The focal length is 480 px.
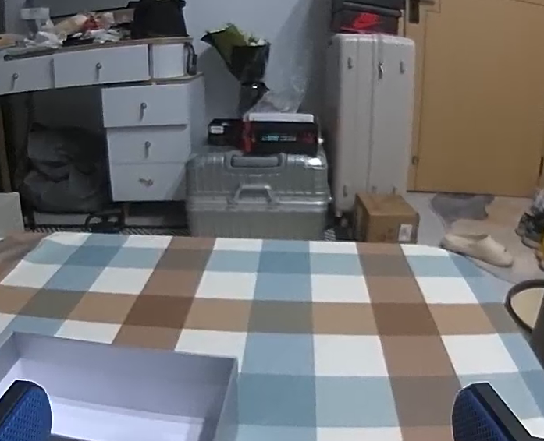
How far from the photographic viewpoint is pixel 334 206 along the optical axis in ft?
5.863

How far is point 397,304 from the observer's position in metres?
0.504

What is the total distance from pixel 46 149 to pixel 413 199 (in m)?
1.673

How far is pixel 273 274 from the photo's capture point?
570mm

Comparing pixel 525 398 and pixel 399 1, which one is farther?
pixel 399 1

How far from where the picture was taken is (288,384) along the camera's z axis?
1.254ft

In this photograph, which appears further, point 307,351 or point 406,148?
point 406,148

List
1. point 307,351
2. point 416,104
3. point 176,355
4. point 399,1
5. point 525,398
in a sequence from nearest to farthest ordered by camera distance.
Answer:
1. point 176,355
2. point 525,398
3. point 307,351
4. point 399,1
5. point 416,104

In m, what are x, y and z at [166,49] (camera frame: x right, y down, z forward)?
(-0.384, -0.637, 1.677)

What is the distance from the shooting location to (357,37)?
5.176ft

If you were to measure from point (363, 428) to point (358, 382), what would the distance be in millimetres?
55

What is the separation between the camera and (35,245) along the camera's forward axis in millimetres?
631

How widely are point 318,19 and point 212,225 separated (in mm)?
1092

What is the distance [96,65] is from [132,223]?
0.652 meters

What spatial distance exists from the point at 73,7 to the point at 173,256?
1.857 meters

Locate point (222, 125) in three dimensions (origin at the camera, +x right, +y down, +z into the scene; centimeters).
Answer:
(-17.1, -33.7, 167.0)

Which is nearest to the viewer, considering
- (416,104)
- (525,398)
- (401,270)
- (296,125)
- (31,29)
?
(525,398)

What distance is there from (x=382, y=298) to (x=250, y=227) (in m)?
1.096

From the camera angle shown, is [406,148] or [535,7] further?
[535,7]

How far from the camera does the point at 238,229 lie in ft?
5.240

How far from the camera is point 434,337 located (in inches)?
17.45

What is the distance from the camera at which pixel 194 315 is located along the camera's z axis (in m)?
0.483

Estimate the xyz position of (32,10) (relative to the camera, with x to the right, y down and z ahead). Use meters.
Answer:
(-0.970, -0.878, 1.667)
